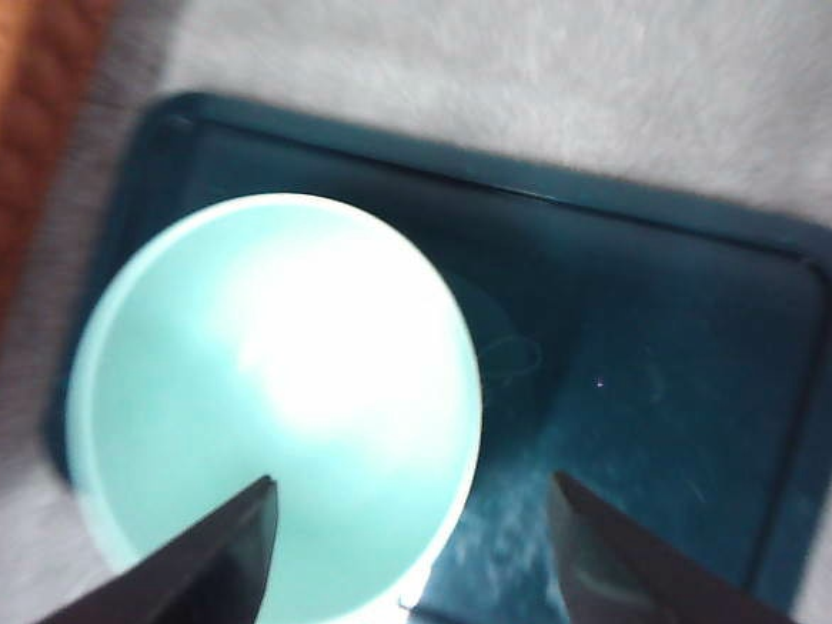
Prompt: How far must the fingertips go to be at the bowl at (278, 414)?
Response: 12.0 cm

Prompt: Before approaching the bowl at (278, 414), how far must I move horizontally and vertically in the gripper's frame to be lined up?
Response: left by 4.8 cm, down by 3.7 cm

